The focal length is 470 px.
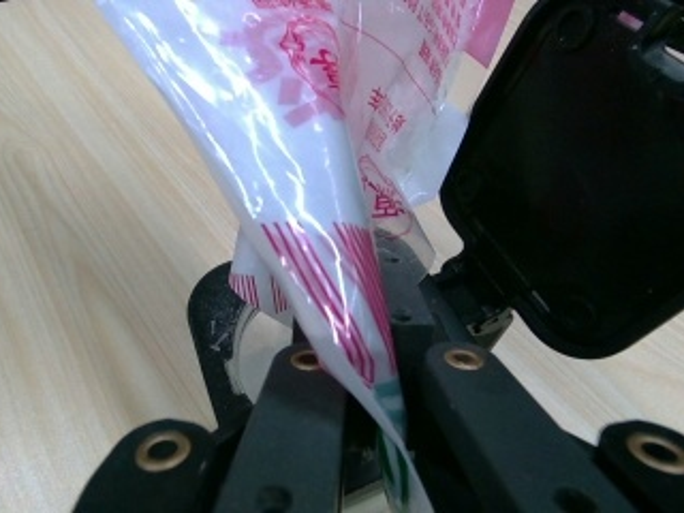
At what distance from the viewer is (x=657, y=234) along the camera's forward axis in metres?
0.101

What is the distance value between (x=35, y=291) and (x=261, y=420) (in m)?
0.212

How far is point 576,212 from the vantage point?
11.5 centimetres

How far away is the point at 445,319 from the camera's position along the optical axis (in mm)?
137

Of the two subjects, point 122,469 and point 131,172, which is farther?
point 131,172

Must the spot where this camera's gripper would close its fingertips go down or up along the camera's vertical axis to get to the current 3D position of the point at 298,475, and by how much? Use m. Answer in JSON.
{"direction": "down", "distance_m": 0.019}

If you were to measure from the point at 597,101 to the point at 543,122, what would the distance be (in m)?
0.014

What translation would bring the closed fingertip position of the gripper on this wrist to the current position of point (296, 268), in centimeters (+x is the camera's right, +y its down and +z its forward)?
(-1.0, -0.5, -4.1)

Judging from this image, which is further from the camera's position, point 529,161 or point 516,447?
point 529,161

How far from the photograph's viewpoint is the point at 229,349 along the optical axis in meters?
0.109

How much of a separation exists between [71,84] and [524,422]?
0.373m

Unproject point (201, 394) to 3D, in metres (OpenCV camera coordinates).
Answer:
(-0.061, 0.060, 0.198)

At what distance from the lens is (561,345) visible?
0.403 ft

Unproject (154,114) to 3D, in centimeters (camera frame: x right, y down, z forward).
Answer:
(-12.9, -9.8, 31.3)

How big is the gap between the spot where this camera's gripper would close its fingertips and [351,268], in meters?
0.039

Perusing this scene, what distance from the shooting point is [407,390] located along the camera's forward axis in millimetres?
80

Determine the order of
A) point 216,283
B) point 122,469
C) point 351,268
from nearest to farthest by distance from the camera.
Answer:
1. point 122,469
2. point 351,268
3. point 216,283

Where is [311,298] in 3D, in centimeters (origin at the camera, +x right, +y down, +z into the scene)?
(-0.5, 0.6, 7.2)

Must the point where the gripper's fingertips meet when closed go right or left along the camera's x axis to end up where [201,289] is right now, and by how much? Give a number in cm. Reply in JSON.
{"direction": "left", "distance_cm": 4.0}

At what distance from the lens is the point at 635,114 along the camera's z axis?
0.100 m

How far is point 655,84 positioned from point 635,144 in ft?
0.039

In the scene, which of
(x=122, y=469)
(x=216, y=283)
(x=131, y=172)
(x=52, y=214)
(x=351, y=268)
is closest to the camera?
(x=122, y=469)

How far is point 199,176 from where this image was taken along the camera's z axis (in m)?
0.281

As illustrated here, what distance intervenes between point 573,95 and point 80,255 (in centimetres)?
23.2

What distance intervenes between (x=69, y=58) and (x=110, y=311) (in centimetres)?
23.9

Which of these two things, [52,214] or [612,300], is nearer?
[612,300]

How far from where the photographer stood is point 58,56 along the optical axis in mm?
344
